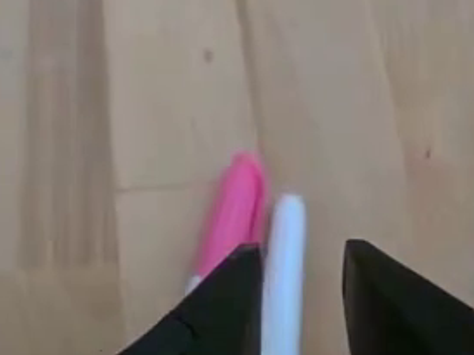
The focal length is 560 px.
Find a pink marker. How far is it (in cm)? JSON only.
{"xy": [227, 215], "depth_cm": 16.3}
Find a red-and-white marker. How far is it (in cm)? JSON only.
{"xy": [281, 338], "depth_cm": 14.7}
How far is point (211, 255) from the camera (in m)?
0.159
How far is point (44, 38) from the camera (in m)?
0.175
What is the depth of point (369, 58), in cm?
19.3
